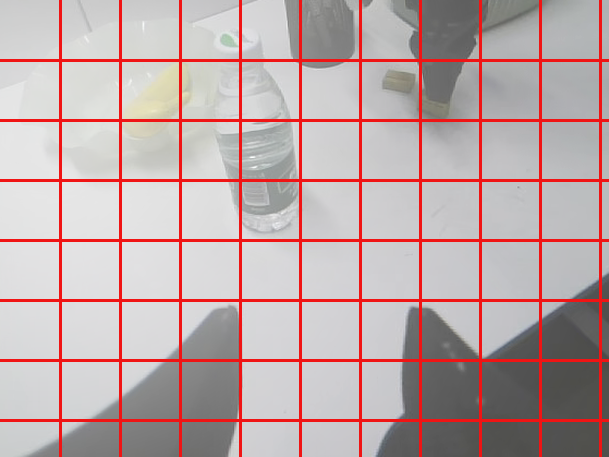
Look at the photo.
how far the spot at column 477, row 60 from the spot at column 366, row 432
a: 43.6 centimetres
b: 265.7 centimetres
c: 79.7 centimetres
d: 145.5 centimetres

a

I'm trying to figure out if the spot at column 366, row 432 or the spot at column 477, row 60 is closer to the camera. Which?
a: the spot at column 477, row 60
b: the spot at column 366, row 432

b

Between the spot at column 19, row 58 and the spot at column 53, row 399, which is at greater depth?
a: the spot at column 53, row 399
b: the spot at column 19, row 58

b

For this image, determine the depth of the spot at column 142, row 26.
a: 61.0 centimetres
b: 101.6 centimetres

a

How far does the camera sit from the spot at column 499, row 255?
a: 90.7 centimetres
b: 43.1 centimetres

b

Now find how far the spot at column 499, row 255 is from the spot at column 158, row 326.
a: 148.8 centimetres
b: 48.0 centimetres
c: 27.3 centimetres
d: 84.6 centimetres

c

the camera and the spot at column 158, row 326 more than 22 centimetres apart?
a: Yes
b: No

a

